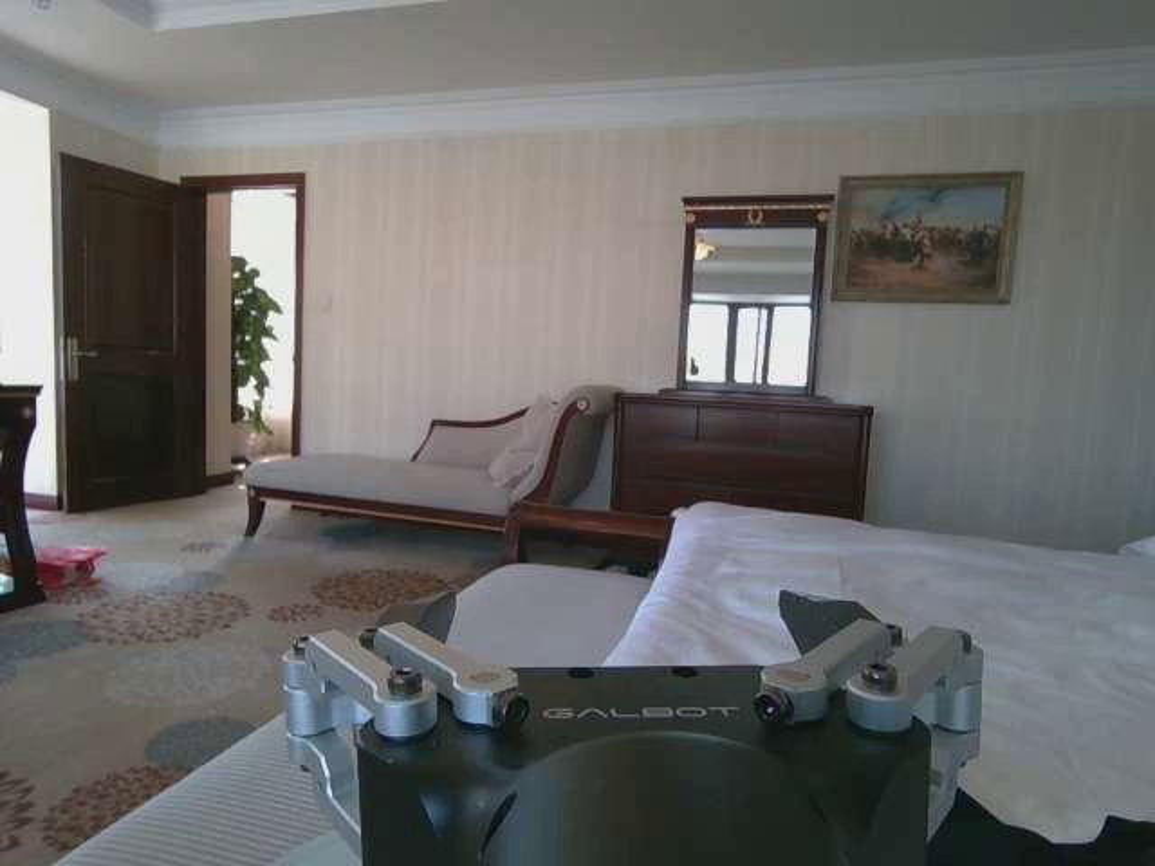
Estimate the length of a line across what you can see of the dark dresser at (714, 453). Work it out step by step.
Real size ≈ 111.9 cm
Edge pixels: (615, 451), (866, 457)
Size in pixels = √((866 - 615)² + (457 - 451)²) = 251 px
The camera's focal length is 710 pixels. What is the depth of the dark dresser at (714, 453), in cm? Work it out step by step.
Distance from the camera = focal length · real size / size in pixels = 710 · 111.9 / 251 = 316.5 cm
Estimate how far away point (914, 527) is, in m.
3.473
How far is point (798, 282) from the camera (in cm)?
351.4
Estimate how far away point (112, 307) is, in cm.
406.8
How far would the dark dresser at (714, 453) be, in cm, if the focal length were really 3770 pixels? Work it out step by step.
Distance from the camera = focal length · real size / size in pixels = 3770 · 111.9 / 251 = 1680.7 cm
